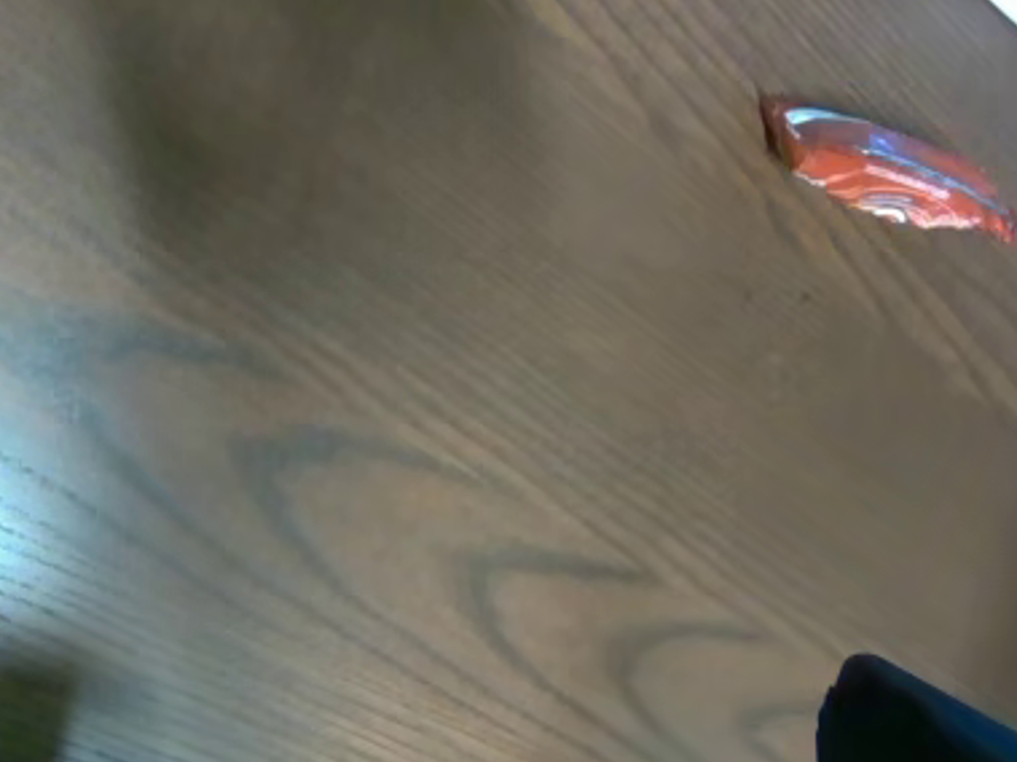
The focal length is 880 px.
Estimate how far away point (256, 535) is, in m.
0.356
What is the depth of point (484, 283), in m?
0.380
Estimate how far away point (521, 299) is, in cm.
38.8
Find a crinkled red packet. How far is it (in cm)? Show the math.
Pixel: (908, 181)
Edges: (874, 212), (901, 136)
Size in the image = sqrt((901 - 874)**2 + (212 - 136)**2) = 81 px
Physical size ~ 4.1 cm
Distance from the camera = focal length * physical size / size in the image = 880 * 4.1 / 81 = 44.5 cm
